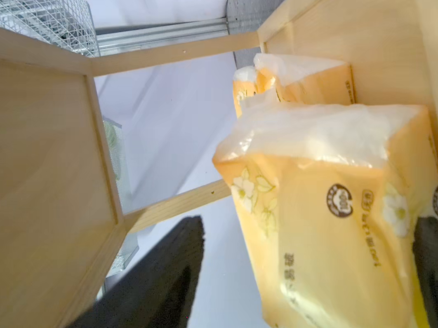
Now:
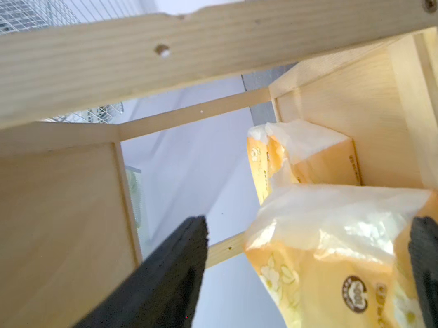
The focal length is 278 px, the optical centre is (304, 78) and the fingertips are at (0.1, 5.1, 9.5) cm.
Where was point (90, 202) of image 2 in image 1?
[57, 129]
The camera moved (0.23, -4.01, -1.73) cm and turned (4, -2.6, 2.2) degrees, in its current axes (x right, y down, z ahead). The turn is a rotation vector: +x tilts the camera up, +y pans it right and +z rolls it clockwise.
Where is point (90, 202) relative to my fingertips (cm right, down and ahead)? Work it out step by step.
Same point in image 1: (57, 129)
Lens distortion: small, but non-square pixels can throw off triangulation
Estimated depth: about 22.6 cm
Right of the camera: about -17.5 cm
Down from the camera: about 9.5 cm
From the fingertips = (right, down, depth) - fingertips = (-17.5, 9.5, 22.6) - (0.1, 5.1, 9.5) = (-17.6, 4.4, 13.1) cm
Is that point where the fingertips would close? no
